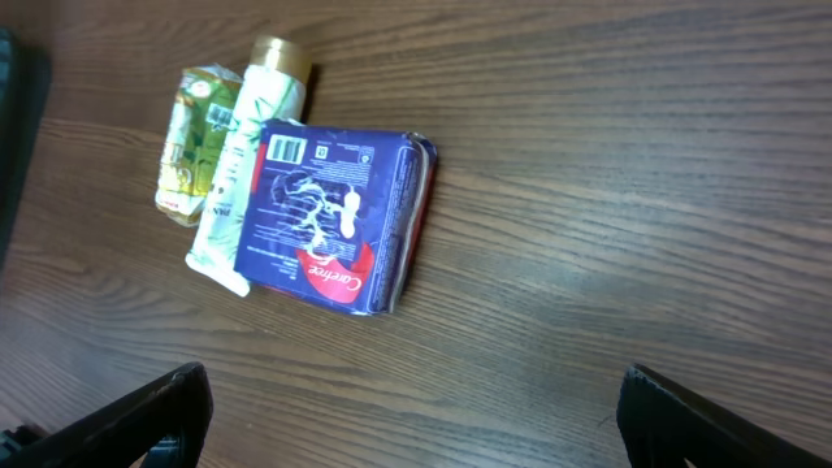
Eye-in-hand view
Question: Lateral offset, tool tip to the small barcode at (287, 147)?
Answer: left 9 cm

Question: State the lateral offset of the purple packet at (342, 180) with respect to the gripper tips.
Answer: left 5 cm

